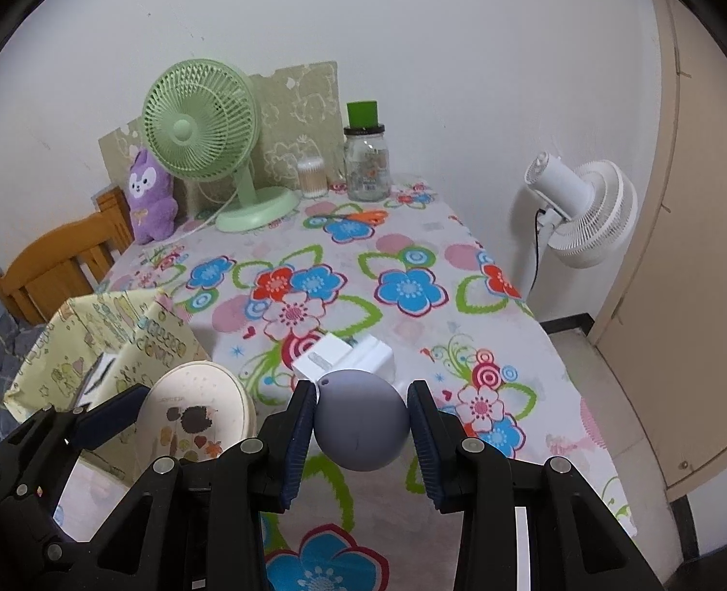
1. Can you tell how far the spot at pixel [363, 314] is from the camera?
It's 30.7 centimetres away.
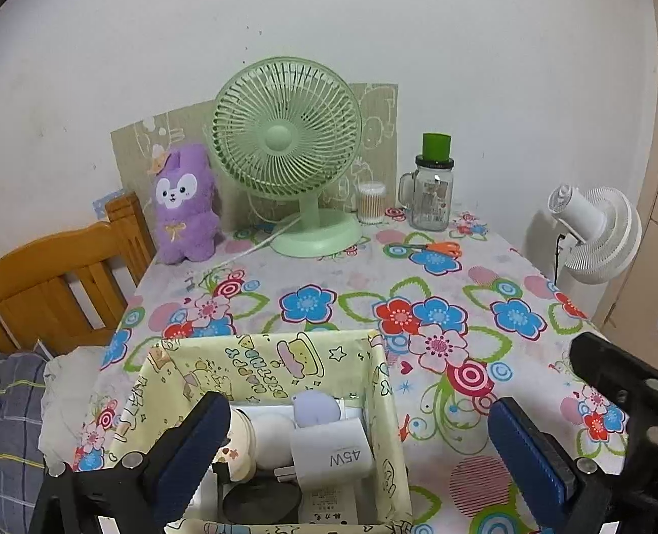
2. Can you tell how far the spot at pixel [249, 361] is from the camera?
It's 24.1 centimetres away.
